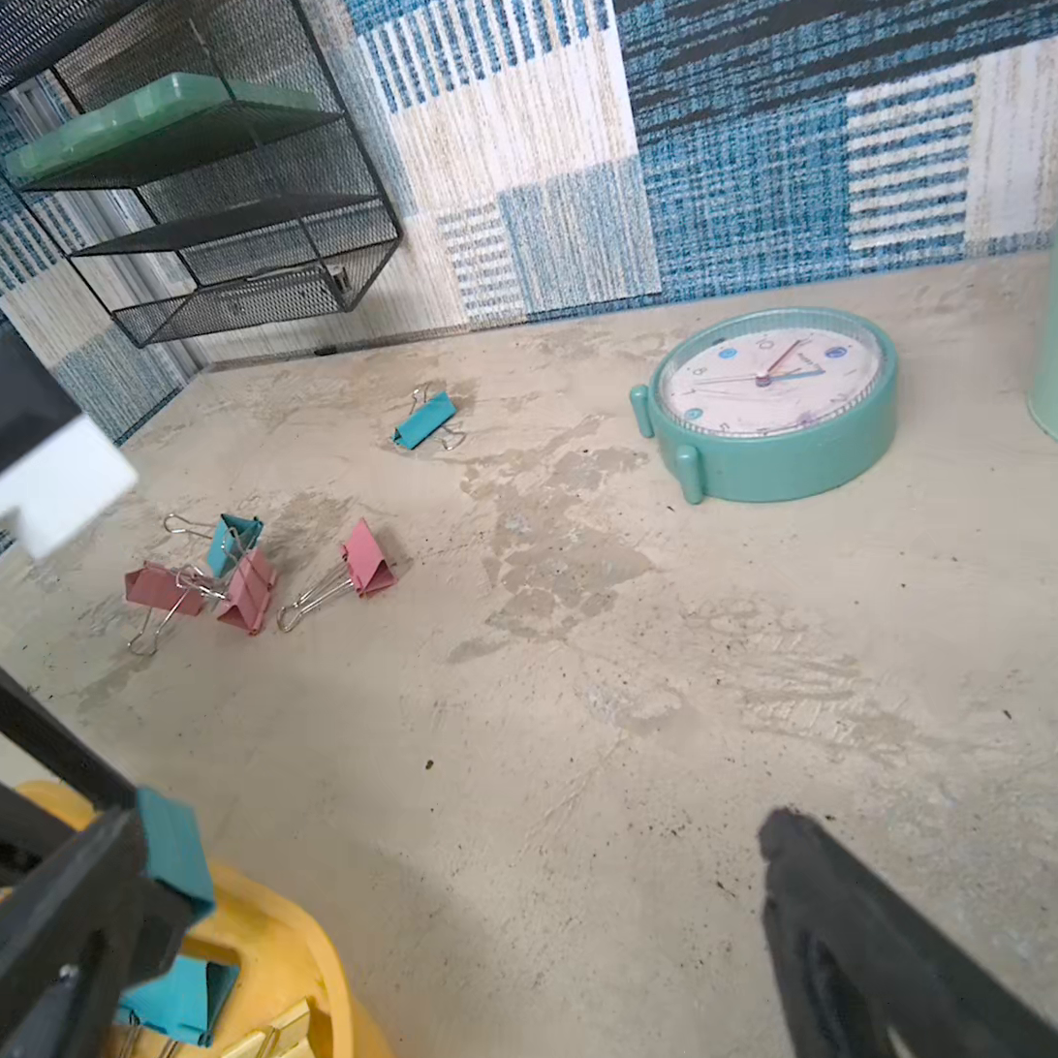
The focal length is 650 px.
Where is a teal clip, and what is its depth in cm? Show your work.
Pixel: (432, 407)
Opposite edges: (393, 440), (446, 393)
Size in pixels = sqrt((446 - 393)**2 + (440 - 393)**2) = 71 px
Actual size ~ 5.7 cm
Distance from the camera = focal length * actual size / size in pixels = 650 * 5.7 / 71 = 52.2 cm
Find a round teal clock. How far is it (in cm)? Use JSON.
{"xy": [767, 399], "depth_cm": 35.5}
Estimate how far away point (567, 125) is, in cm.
53.5
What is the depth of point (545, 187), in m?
0.572
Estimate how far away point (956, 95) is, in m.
0.423
